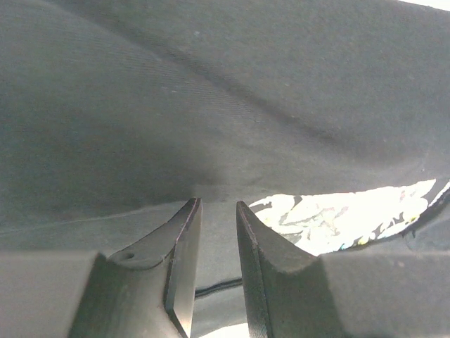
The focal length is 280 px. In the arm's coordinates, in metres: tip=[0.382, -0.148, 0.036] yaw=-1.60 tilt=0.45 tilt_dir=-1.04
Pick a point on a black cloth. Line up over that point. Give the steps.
Black cloth: pixel (141, 105)
Going straight down, the gripper lands at: (207, 187)
Offset right in the image ~ -0.029 m
Offset up in the image ~ 0.056 m
Image right, in the arm's axes = (cos(yaw), sin(yaw)) = (cos(-1.60), sin(-1.60)) = (-0.029, -1.000)
Image up, in the arm's axes = (-sin(yaw), cos(yaw)) = (1.000, -0.029)
Move = offset right * image right + offset up * image up = -0.029 * (-0.029, -1.000) + 0.056 * (1.000, -0.029) = (0.057, 0.027) m
Target = tip + move = (0.382, -0.148) + (0.057, 0.027) = (0.439, -0.121) m
Length of the move = sqrt(0.057**2 + 0.027**2) = 0.063 m
Lined up to begin with (within 0.02 m)? 0.063 >= 0.02, so no
